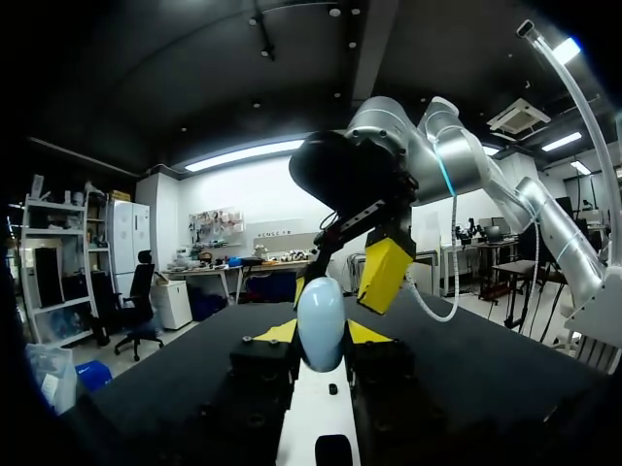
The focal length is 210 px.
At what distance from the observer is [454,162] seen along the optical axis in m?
0.243

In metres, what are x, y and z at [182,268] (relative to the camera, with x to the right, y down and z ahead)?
(-2.238, 0.376, 2.631)

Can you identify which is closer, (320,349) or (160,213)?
(320,349)

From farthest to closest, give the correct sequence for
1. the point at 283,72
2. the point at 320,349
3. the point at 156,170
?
the point at 156,170 → the point at 283,72 → the point at 320,349

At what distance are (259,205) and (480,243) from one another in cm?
345.9

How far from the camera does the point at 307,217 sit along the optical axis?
10.340 ft

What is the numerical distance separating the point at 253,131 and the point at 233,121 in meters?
0.453

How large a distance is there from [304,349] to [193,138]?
400.1 centimetres

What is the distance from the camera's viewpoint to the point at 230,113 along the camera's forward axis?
8.624 ft

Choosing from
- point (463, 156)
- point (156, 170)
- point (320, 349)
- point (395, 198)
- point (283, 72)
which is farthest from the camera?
point (156, 170)

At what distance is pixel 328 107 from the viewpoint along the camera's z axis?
2.730 meters

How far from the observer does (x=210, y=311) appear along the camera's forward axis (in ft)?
7.984

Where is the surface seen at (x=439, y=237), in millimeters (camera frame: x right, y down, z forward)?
(1584, -98, 2530)

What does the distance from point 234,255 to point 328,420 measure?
331.9 centimetres

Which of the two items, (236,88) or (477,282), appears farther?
(477,282)

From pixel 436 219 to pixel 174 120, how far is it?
4.525 m

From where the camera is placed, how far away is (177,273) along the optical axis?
2464 mm

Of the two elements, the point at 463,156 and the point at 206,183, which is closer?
the point at 463,156

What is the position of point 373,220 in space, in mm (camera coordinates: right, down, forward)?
(45, -22, 186)

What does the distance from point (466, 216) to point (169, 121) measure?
554.0cm

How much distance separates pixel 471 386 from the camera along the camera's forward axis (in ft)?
0.513

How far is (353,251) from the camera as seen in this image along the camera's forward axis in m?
3.055

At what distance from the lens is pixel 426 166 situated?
0.276 metres
